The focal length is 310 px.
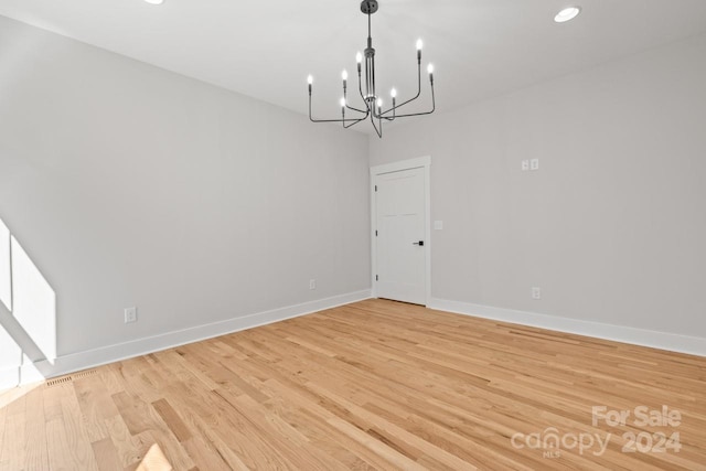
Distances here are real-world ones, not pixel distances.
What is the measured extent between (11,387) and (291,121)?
3.64 meters

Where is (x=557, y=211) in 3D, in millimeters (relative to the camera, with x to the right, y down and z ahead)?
(2234, -265, 3393)

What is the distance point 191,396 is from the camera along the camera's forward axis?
2113 millimetres

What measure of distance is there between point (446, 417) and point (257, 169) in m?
3.20

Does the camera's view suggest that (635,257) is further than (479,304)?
No

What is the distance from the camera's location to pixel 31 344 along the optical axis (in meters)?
2.38

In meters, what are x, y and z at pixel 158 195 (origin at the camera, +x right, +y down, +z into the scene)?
(-1.89, -0.39, 3.02)

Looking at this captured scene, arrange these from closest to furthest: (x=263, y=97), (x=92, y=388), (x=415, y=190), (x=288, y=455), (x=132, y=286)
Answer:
(x=288, y=455) → (x=92, y=388) → (x=132, y=286) → (x=263, y=97) → (x=415, y=190)

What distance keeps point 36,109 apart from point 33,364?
6.48ft

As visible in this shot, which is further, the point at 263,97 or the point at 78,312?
the point at 263,97

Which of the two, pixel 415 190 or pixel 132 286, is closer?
pixel 132 286

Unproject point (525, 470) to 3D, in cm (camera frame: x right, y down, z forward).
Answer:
(78, 106, 140)

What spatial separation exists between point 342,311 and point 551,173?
9.97 ft

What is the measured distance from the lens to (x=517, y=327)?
3.52 metres

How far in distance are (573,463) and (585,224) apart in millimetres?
2543

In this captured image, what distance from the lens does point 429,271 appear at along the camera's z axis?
445 centimetres

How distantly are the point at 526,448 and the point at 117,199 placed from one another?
3509mm

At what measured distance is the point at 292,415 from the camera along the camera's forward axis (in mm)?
1879

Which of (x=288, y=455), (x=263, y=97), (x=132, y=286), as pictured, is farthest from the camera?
(x=263, y=97)

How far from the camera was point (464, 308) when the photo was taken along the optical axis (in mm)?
4090

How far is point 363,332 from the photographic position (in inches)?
134

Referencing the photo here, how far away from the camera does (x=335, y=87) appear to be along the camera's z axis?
11.4 feet

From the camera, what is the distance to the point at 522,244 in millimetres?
3652
